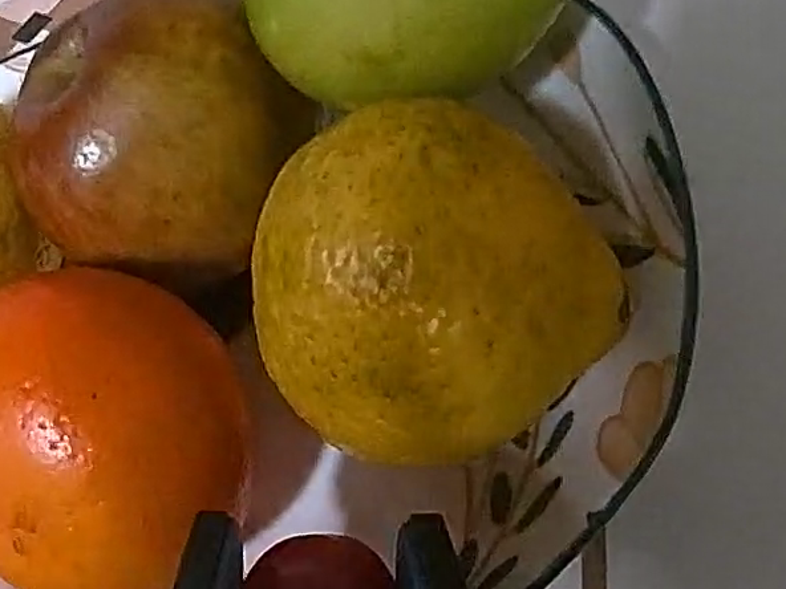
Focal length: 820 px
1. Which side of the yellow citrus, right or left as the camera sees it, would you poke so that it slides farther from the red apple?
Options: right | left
left
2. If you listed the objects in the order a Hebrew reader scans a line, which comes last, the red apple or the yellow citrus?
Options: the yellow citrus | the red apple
the red apple
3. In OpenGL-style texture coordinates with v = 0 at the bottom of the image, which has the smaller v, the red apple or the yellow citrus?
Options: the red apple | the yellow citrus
the yellow citrus
